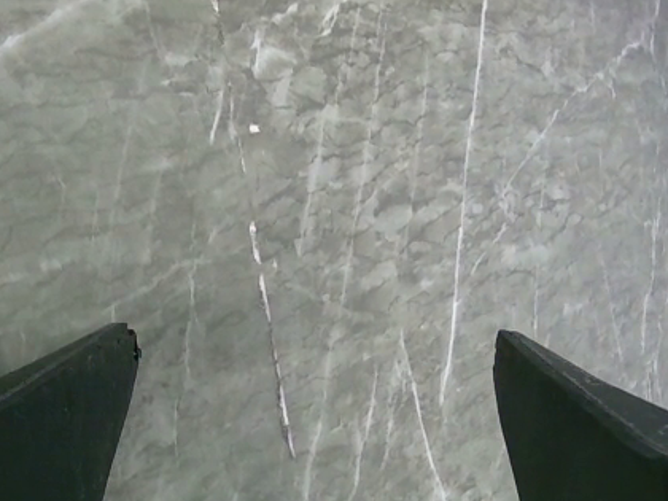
(1) The surface at column 10, row 366 — depth?
Solution: 8.3 in
(2) The surface at column 205, row 88 — depth?
Solution: 10.5 in
(3) The surface at column 357, row 40 — depth?
Solution: 12.7 in
(4) The surface at column 234, row 237 — depth?
Solution: 10.5 in
(5) The surface at column 468, row 34 — depth?
Solution: 14.8 in
